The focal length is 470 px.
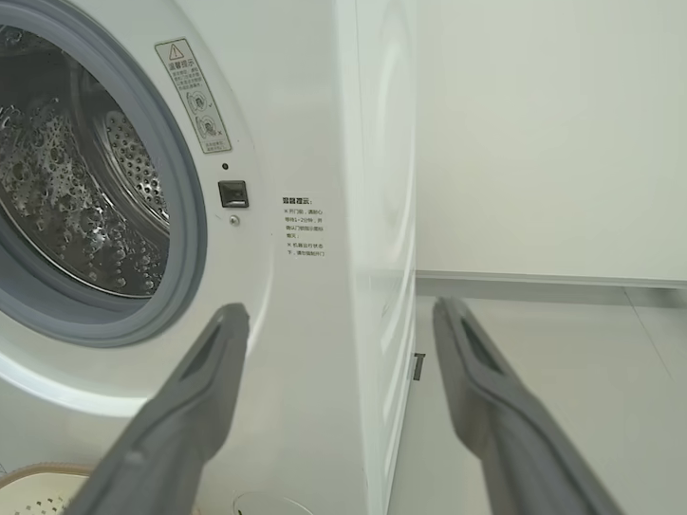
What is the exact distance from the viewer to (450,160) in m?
0.88

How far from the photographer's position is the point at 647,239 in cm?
89.9

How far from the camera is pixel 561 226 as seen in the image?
2.983 ft

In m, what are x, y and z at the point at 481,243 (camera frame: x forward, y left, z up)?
(0.950, -0.284, 0.030)

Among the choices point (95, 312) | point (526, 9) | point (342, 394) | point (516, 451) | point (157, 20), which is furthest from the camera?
point (526, 9)

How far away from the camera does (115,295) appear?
54.4 cm

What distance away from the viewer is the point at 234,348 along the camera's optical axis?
9.2cm

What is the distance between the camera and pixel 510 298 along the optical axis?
1063mm

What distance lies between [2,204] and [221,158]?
347 mm

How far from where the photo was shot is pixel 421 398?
80.3 cm

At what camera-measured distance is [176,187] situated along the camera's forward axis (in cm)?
37.3

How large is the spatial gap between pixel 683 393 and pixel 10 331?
99.1 centimetres

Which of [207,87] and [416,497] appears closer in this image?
[207,87]

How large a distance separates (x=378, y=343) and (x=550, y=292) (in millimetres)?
756

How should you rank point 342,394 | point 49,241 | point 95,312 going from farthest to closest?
point 49,241
point 95,312
point 342,394

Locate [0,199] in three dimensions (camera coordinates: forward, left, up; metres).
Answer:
(0.528, 0.394, 0.067)

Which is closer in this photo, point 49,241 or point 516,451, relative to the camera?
point 516,451

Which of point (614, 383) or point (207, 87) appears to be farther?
point (614, 383)

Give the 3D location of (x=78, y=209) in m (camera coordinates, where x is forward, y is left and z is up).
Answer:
(0.630, 0.359, 0.066)

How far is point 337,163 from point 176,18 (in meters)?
0.15

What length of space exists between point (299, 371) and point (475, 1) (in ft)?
2.21

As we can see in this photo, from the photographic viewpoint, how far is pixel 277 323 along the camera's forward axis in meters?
0.39

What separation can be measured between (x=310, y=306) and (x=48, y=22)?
0.29m
